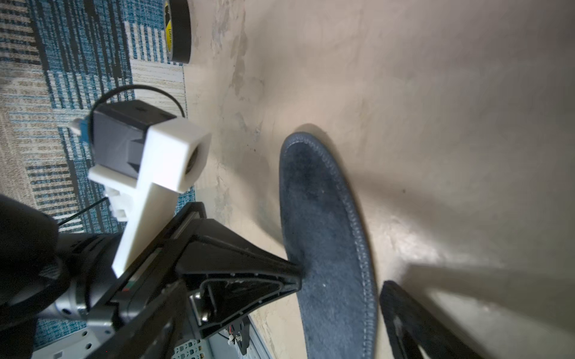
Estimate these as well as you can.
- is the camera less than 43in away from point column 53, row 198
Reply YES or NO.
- YES
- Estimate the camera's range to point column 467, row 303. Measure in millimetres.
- approx. 78mm
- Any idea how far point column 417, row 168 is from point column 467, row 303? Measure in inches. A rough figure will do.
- approx. 2in
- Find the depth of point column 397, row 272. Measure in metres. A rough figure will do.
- approx. 0.10m
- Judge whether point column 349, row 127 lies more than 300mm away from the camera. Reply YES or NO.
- NO
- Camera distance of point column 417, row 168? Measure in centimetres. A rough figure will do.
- approx. 9cm
